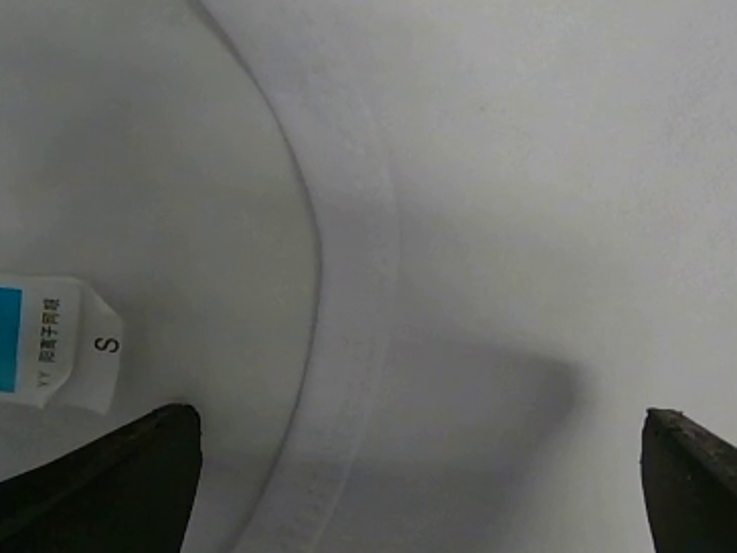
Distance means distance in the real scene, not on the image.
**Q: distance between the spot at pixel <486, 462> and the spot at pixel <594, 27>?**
~91 mm

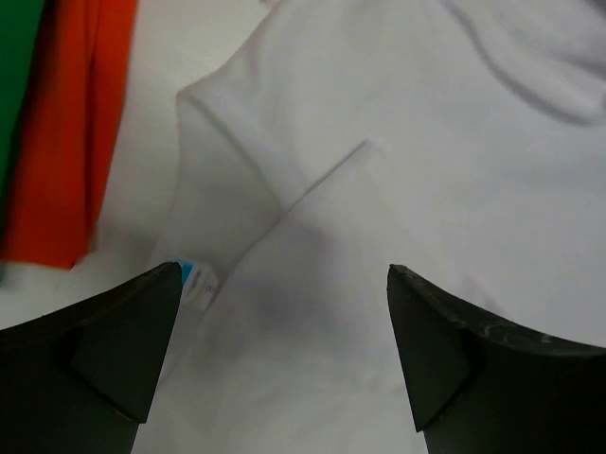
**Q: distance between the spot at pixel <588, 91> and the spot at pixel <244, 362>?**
~259 mm

